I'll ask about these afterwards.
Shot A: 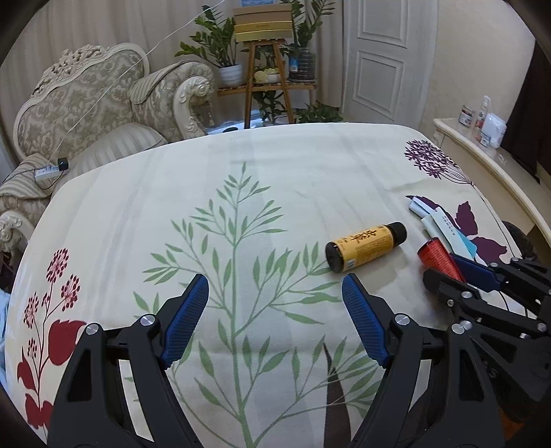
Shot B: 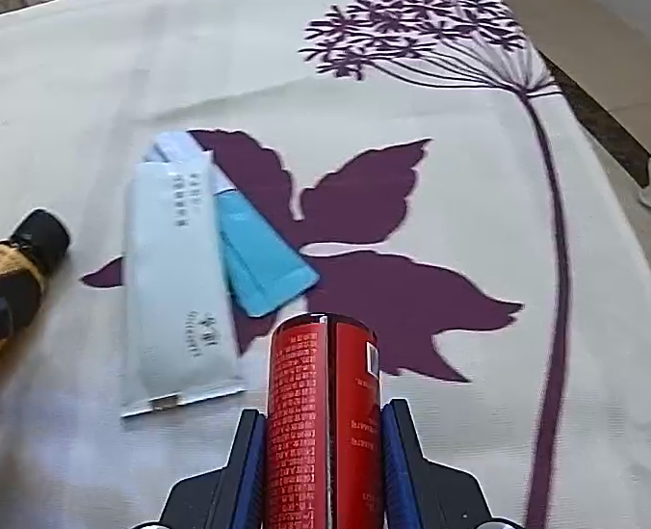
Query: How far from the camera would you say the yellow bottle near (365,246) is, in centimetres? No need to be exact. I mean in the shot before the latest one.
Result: 14 centimeters
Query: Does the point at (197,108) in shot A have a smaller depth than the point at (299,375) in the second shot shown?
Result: no
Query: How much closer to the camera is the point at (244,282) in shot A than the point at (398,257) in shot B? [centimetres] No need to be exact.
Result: 3 centimeters
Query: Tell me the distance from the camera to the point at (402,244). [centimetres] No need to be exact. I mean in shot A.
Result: 16 centimeters
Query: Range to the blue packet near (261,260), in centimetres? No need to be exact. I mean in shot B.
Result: 19 centimeters
